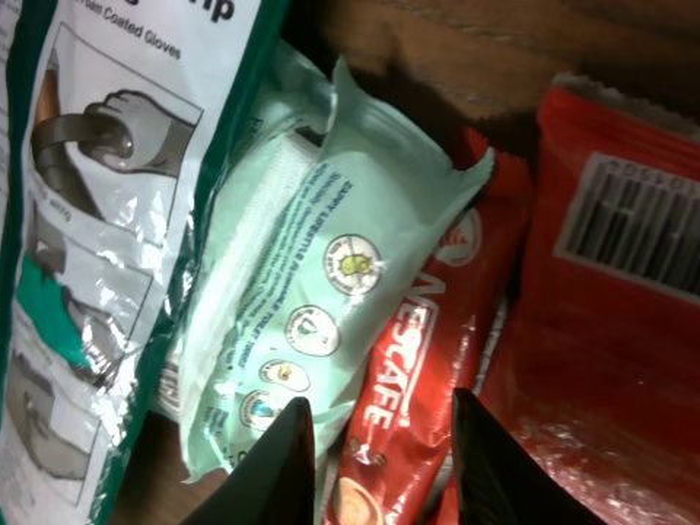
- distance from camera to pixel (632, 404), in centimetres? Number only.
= 8.6
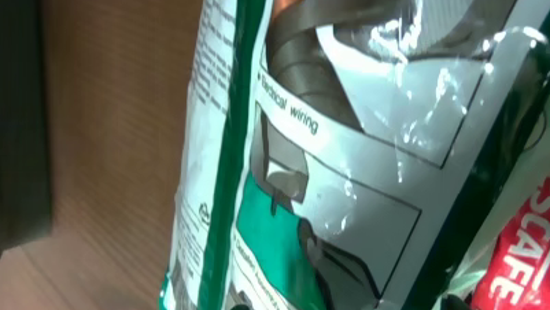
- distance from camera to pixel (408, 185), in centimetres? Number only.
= 7.5
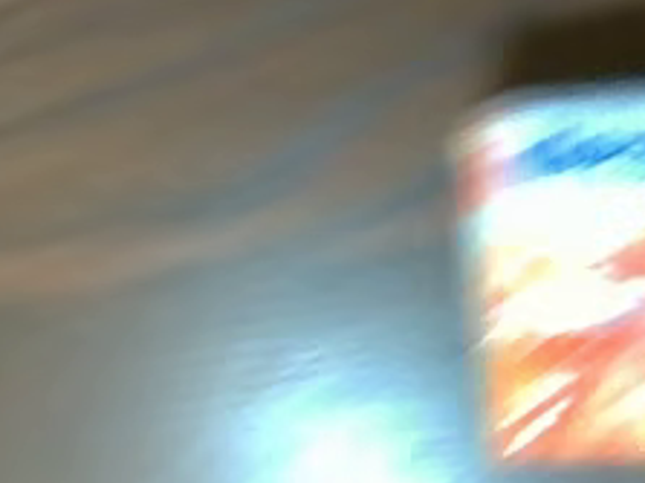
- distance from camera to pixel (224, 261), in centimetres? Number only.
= 22.9
